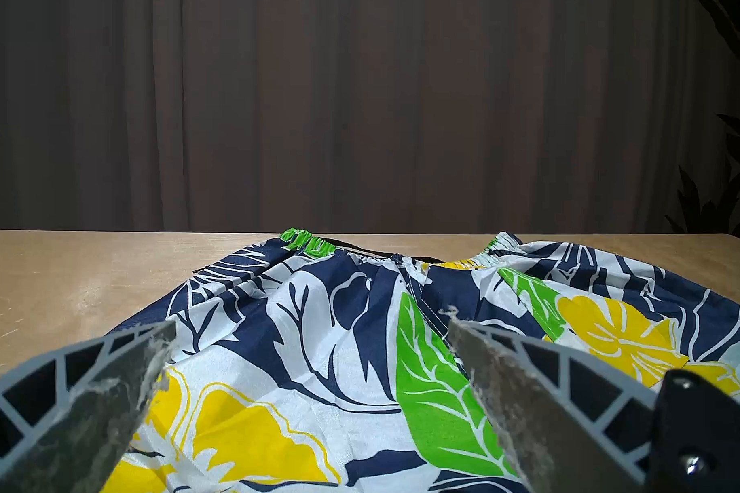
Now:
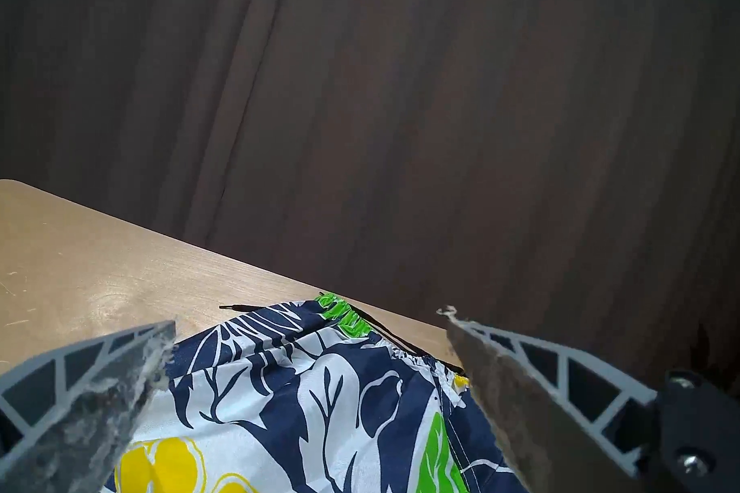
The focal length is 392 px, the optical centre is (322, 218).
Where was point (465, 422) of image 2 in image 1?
[436, 295]
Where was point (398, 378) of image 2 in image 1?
[365, 276]
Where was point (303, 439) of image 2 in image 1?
[277, 342]
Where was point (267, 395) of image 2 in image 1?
[241, 320]
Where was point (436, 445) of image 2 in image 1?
[409, 320]
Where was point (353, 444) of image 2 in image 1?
[331, 338]
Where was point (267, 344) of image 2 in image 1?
[236, 282]
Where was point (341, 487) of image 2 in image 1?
[326, 376]
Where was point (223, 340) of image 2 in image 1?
[194, 290]
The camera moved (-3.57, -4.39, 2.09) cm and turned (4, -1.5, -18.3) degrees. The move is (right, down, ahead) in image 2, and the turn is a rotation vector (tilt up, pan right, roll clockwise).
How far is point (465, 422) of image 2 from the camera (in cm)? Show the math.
Same point in image 1: (436, 295)
Lens distortion: too large to triangulate
Depth by eye ≈ 27.6 cm
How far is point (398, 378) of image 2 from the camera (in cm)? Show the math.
Same point in image 1: (365, 276)
Lens distortion: small
Corrected for the turn = (365, 276) rotated by (-4, 1.5, 18.3) degrees = (351, 316)
Parallax in y = 316 - 378 = -62 px
Pixels from centre = 316 - 218 = 98 px
Depth = (focal length * move down - pixels from centre * move ahead) / parallax = (392 * (-4.39) - 98 * 2.09) / (-62) = (-1720.88 - 204.82) / (-62) = -1925.7 / (-62) = 31.1 cm
